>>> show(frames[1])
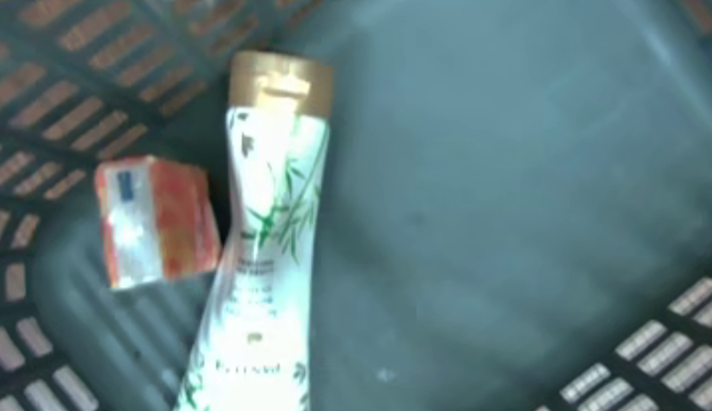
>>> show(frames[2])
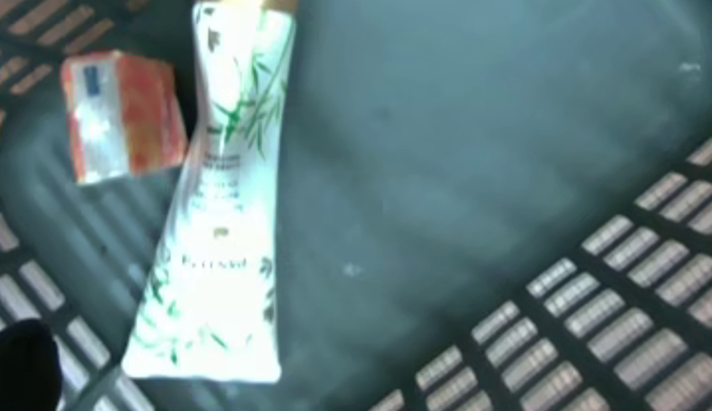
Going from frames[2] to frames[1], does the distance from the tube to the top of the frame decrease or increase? Increase
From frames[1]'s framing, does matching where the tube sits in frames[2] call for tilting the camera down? Yes
